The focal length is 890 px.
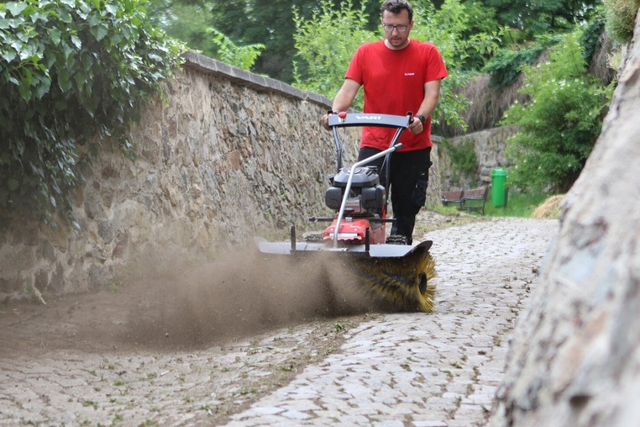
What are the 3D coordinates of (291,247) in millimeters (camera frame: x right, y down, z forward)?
(-168, 202, 5312)

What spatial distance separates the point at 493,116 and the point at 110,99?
2236 cm

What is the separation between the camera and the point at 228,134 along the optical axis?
8.92m

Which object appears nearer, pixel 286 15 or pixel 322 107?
pixel 322 107

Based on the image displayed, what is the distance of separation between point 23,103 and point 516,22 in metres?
24.6

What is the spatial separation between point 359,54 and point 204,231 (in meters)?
2.57

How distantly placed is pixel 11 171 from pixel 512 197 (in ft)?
69.0

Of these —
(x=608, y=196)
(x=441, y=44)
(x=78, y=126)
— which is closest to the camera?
(x=608, y=196)

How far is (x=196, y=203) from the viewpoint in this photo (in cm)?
799

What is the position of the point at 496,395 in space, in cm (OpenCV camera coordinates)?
(43, 45, 223)

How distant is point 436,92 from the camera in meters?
6.07

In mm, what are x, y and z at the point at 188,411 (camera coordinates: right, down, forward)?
(-525, 789, 3562)

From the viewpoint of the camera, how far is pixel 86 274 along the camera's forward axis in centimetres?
642

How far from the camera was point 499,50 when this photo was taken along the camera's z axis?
86.4 ft

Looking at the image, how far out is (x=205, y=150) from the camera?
8.27 m

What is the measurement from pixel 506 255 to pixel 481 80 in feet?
58.4

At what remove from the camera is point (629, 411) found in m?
1.05

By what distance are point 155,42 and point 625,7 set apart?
4.58 m

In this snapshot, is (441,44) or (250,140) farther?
(441,44)

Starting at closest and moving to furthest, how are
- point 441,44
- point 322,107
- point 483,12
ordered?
point 322,107 → point 441,44 → point 483,12

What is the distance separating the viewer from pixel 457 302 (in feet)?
20.2

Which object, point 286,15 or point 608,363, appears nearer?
point 608,363

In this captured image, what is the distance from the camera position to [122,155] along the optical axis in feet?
22.6
